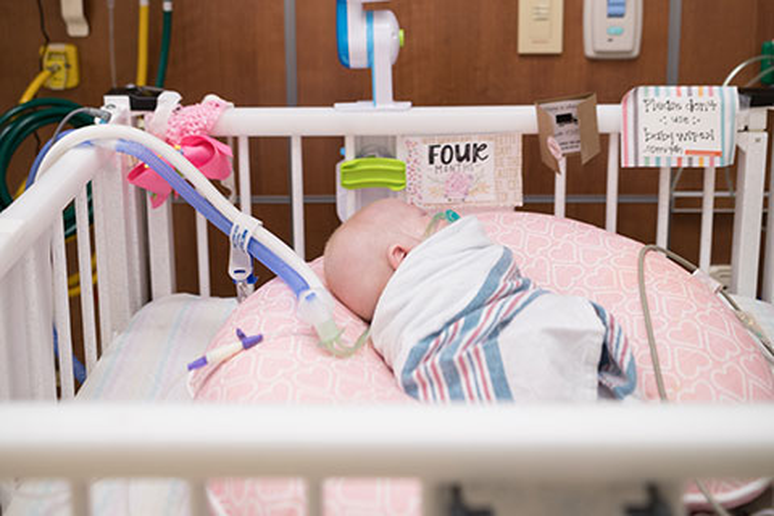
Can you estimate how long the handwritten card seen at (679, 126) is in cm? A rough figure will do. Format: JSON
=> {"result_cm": 17}
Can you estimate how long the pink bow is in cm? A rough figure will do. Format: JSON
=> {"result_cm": 15}
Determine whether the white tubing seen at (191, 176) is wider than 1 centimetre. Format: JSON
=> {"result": true}
